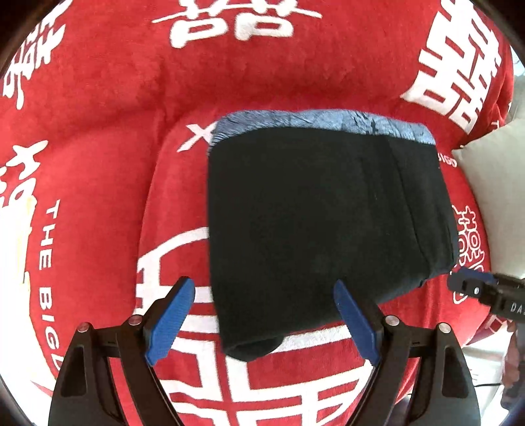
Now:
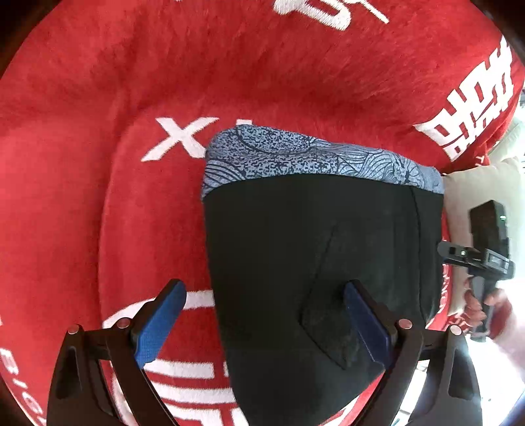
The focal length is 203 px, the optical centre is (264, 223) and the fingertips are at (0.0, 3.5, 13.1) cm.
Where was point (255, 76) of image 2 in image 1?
[246, 86]
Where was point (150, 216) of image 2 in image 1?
[182, 188]
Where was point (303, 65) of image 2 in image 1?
[275, 69]
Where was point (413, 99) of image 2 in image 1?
[383, 71]
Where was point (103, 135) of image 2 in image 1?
[150, 140]
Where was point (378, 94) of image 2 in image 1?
[348, 73]
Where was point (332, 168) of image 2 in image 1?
[285, 122]
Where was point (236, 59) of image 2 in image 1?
[229, 77]
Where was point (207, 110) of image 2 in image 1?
[220, 115]
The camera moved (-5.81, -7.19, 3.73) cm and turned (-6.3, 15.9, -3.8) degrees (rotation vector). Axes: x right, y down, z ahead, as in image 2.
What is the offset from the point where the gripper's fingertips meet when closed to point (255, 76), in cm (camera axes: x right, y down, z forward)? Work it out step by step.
Match in image 1: (246, 86)
Lens distortion: noticeable, but triangulation still works here
With the camera's turn undone = (246, 86) rotated by (6.3, -15.9, 3.8) degrees = (193, 37)
Parallax in x = 193 - 255 = -62 px
Pixels from centre = 193 - 264 = -71 px
Depth = (focal length * move right - pixels from centre * move ahead) / parallax = (203 * (-5.81) - (-71) * 3.73) / (-62) = (-1179.43 - (-264.83)) / (-62) = -914.6 / (-62) = 14.8 cm
Right of the camera: about -0.8 cm
Down from the camera: about -13.3 cm
From the fingertips = (right, down, depth) - fingertips = (-0.8, -13.3, 14.8) - (0.0, 3.5, 13.1) = (-0.8, -16.8, 1.7) cm
Would the fingertips close on that exact spot? no
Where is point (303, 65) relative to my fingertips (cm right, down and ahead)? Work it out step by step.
Match in image 1: (275, 69)
Lens distortion: noticeable, but triangulation still works here
With the camera's turn undone = (275, 69) rotated by (6.3, -15.9, 3.8) degrees = (229, 26)
Parallax in x = 229 - 303 = -74 px
Pixels from centre = 229 - 264 = -35 px
Depth = (focal length * move right - pixels from centre * move ahead) / parallax = (203 * (-5.81) - (-35) * 3.73) / (-74) = (-1179.43 - (-130.55)) / (-74) = -1048.88 / (-74) = 14.2 cm
Right of the camera: about 3.6 cm
Down from the camera: about -14.5 cm
From the fingertips = (right, down, depth) - fingertips = (3.6, -14.5, 14.2) - (0.0, 3.5, 13.1) = (3.6, -18.0, 1.1) cm
Would the fingertips close on that exact spot? no
